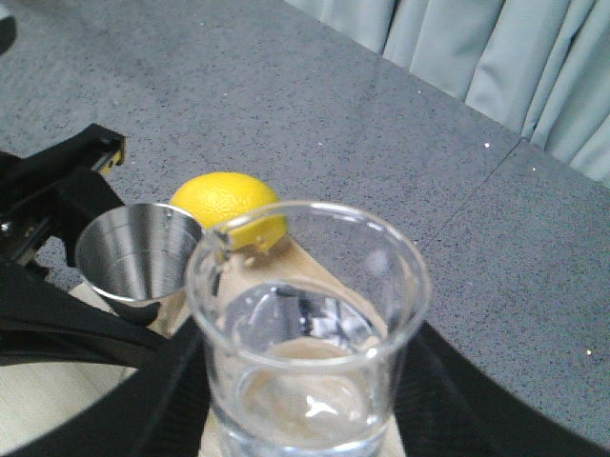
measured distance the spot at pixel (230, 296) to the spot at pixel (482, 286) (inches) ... 13
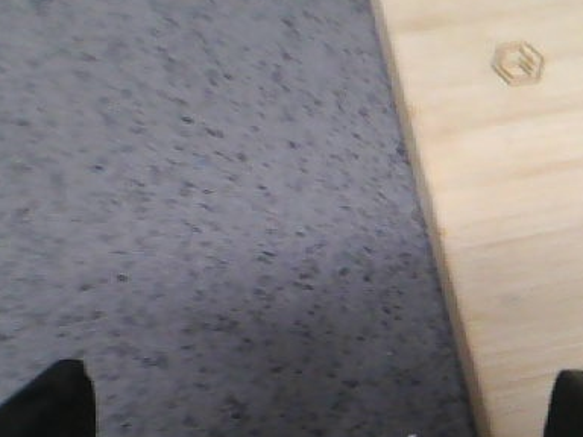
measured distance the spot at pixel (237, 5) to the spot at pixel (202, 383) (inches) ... 5
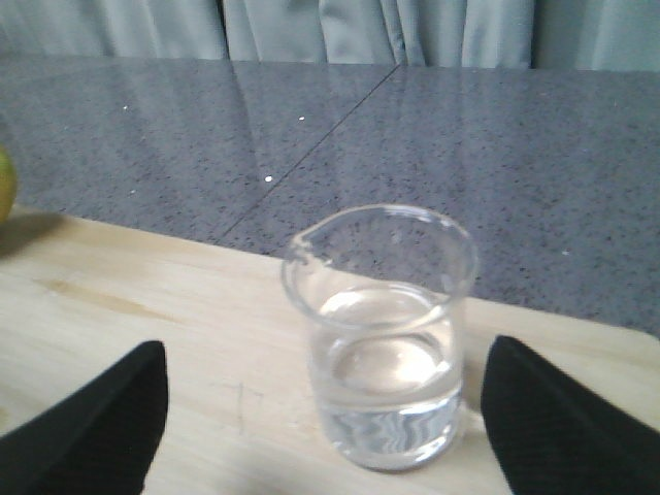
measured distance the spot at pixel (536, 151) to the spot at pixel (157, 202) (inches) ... 10
